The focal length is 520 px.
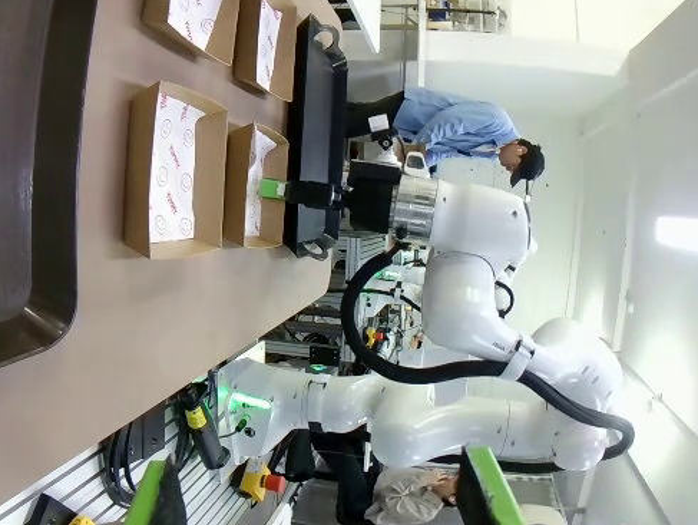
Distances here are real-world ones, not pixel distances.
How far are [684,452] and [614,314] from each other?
1550mm

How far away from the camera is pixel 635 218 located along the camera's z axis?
11.747ft

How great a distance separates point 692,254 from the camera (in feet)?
8.841

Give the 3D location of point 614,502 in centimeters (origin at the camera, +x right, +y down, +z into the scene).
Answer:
(206.1, 180.7, 333.8)

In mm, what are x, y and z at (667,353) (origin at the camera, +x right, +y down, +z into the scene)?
(2095, 565, 2939)

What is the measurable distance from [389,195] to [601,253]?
171.10 inches

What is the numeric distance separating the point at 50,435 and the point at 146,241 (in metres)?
0.169

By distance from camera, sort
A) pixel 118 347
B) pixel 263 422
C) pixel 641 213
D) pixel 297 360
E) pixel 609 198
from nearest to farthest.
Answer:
1. pixel 118 347
2. pixel 263 422
3. pixel 297 360
4. pixel 641 213
5. pixel 609 198

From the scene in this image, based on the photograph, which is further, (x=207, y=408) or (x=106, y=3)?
(x=207, y=408)

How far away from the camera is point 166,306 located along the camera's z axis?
49.0 cm

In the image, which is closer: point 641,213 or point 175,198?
point 175,198

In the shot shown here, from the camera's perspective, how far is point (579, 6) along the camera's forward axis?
148.98 inches

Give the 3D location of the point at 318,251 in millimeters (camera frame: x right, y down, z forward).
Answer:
(-54, -20, 937)

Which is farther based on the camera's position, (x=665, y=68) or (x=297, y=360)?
(x=665, y=68)

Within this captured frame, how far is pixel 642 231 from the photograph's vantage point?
11.262 feet

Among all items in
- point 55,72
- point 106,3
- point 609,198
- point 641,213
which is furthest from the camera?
point 609,198

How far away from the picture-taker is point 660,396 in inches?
115.64

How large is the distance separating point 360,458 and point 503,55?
10.769ft

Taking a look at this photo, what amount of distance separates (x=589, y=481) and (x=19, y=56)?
475.9cm

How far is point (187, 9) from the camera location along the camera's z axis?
44.7 centimetres

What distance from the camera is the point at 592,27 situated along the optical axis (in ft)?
12.388

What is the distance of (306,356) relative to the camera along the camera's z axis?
103.38 inches

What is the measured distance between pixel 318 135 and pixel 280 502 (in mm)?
891
